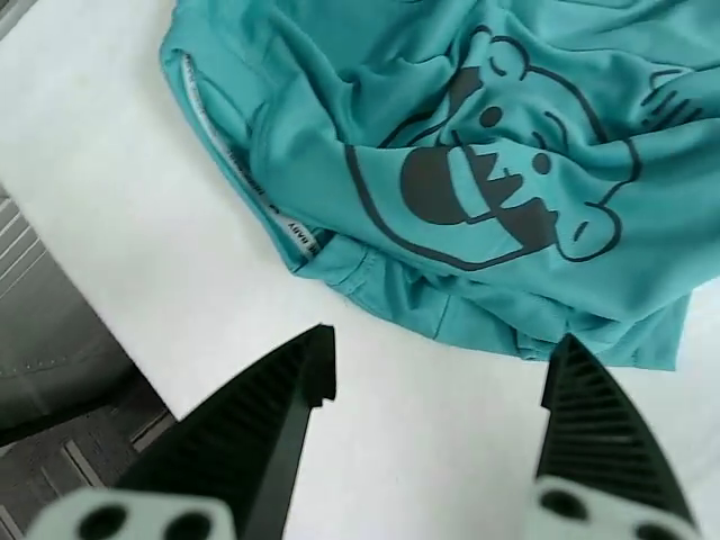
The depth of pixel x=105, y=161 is 0.27 metres.
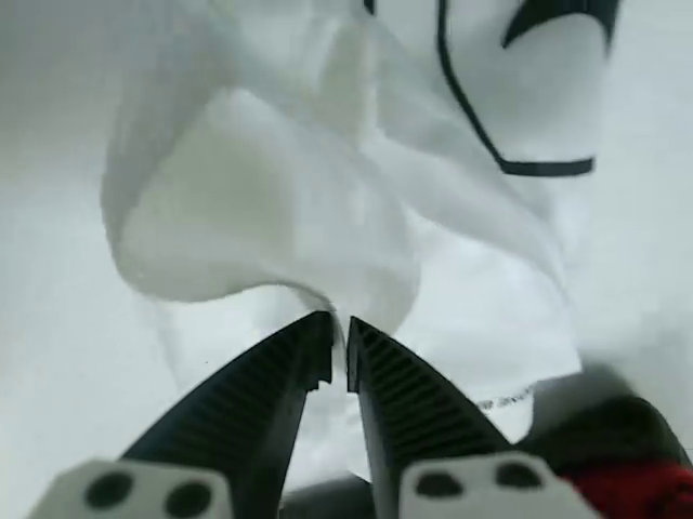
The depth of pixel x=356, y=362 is 0.12 metres.
